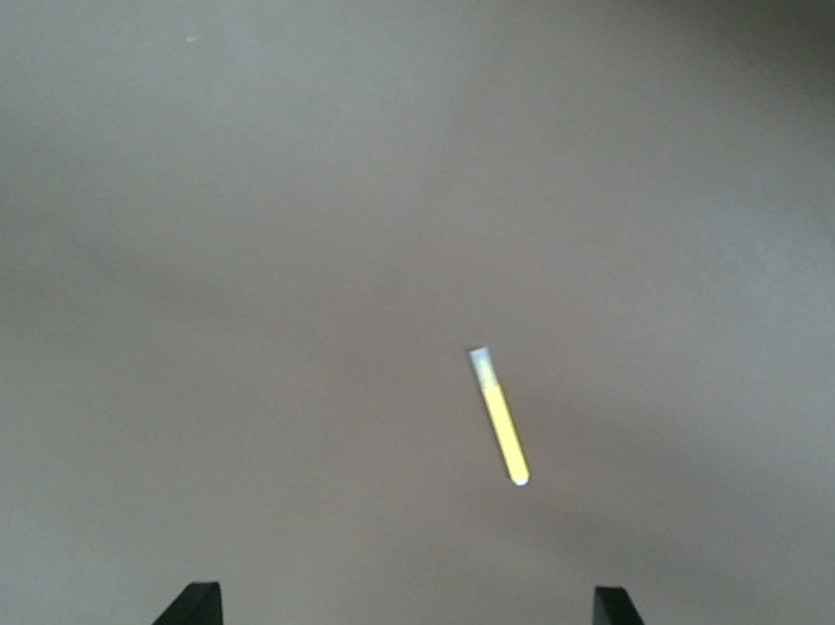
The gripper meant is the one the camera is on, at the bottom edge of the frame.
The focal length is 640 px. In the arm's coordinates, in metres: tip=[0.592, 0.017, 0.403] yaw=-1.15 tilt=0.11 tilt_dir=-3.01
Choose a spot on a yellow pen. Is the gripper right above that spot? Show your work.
Yellow pen: pixel (479, 356)
Going straight down, the gripper lands at: (454, 336)
Offset right in the picture ≈ 0.023 m
Offset up in the picture ≈ -0.018 m
Picture right, in the arm's axes = (cos(yaw), sin(yaw)) = (cos(-1.15), sin(-1.15)) = (0.408, -0.913)
Picture up, in the arm's axes = (-sin(yaw), cos(yaw)) = (0.913, 0.408)
Move = offset right × picture right + offset up × picture up = 0.023 × (0.408, -0.913) + (-0.018) × (0.913, 0.408) = (-0.007, -0.028) m
Goal = tip + move = (0.592, 0.017) + (-0.007, -0.028) = (0.585, -0.011) m
Length of the move = √((-0.007)² + (-0.028)²) = 0.029 m
Lined up (within 0.02 m)? 0.029 ≥ 0.02, so no
